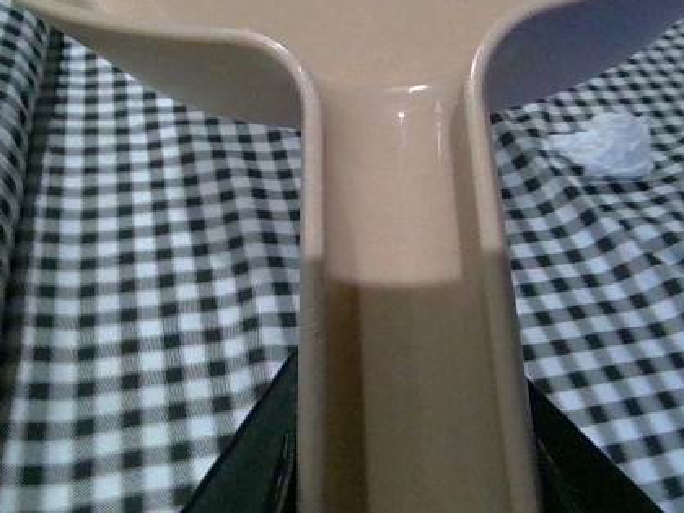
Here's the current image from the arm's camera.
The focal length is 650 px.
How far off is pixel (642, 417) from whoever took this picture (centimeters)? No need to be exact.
33 centimeters
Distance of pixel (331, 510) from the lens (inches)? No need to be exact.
3 inches
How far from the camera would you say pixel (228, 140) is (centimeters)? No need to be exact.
44 centimeters
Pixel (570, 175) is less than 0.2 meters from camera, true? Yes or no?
no
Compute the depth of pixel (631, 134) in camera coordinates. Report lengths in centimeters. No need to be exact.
49 centimeters
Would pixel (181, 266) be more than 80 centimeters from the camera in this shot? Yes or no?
no
